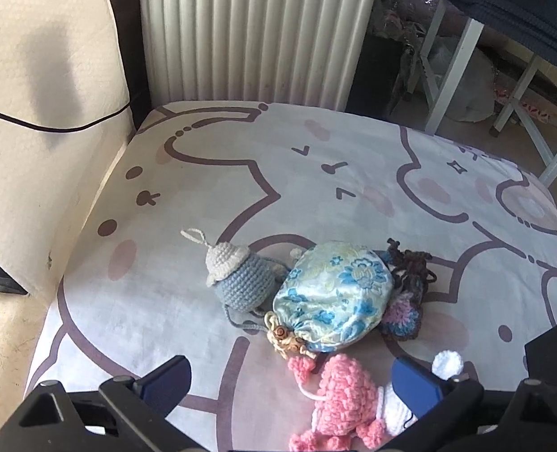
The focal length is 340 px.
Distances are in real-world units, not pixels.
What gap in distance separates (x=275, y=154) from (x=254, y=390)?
0.295 metres

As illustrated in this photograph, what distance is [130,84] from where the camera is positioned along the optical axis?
46.3 cm

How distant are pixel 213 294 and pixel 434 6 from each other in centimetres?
111.5

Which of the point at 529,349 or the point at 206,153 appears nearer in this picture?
the point at 529,349

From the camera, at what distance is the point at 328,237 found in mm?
347

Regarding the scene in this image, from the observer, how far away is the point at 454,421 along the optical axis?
0.203 feet

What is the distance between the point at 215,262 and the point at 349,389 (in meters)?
0.141

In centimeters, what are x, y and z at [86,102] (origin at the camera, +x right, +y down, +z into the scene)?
(-23.7, -16.3, 34.7)

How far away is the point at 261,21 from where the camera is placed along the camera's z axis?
43.4cm

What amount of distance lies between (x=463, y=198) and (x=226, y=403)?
39.9 centimetres

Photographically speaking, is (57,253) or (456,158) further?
(456,158)

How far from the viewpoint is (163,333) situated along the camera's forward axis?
26.9 cm

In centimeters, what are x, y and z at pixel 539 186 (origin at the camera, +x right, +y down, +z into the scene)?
(48.5, -9.5, 48.4)

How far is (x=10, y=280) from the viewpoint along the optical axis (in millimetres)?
333

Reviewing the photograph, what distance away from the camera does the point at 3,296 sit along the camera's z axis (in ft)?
1.089

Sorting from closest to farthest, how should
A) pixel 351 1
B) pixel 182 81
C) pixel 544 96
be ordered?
pixel 351 1
pixel 182 81
pixel 544 96

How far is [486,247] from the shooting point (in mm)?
363

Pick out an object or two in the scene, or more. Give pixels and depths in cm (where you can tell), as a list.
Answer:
- blue floral satin pouch [333, 296]: 23.5 cm
- white radiator [257, 27]: 44.2 cm
- blue-grey crochet toy [239, 280]: 25.7 cm
- patterned sheet [338, 171]: 41.9 cm
- cream cushion [15, 104]
